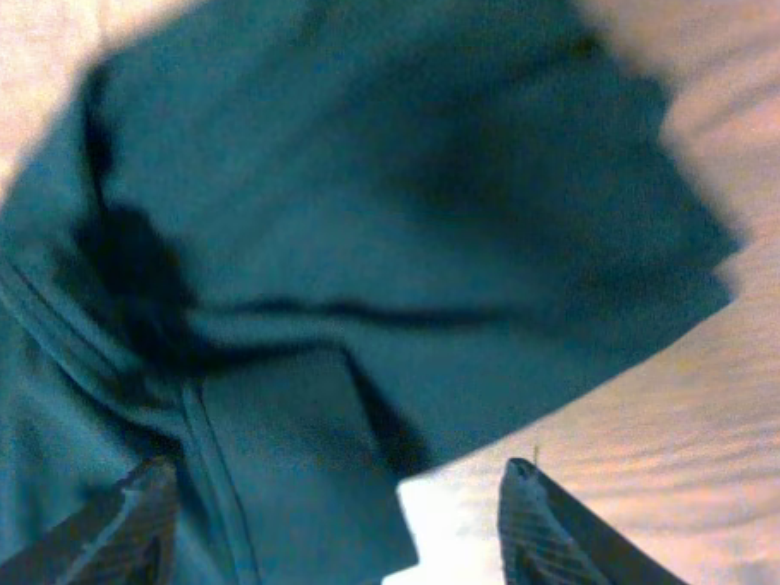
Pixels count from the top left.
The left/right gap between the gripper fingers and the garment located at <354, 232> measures 0.5cm right.
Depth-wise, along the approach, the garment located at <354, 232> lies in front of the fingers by 17.1cm.
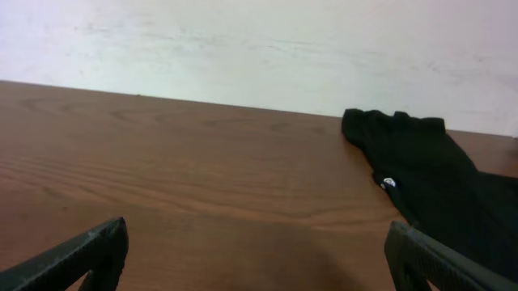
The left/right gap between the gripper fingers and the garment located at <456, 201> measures 28.0cm right.
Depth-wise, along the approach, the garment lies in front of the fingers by 23.0cm.
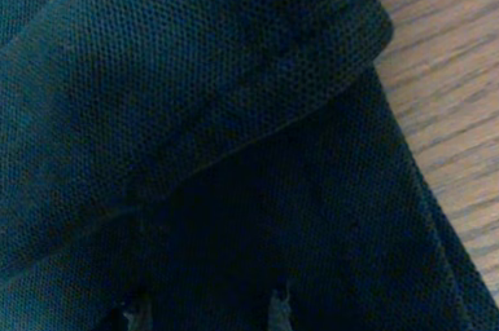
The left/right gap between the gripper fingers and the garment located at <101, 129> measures 2.4cm left.
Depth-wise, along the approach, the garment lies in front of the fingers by 1.6cm.
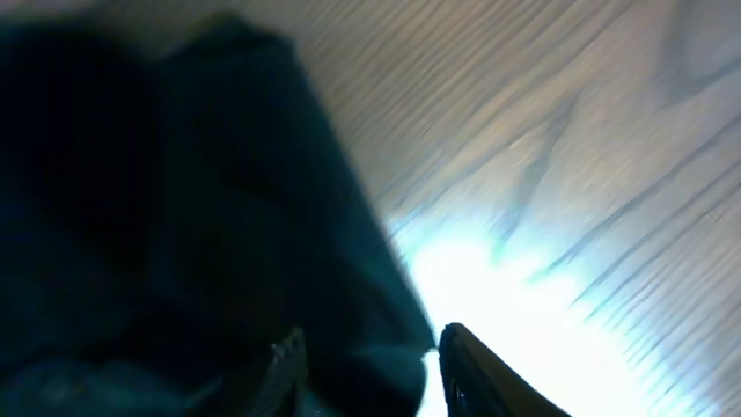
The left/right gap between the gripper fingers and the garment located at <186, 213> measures 9.0cm left.
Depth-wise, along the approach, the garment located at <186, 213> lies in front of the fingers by 9.2cm.
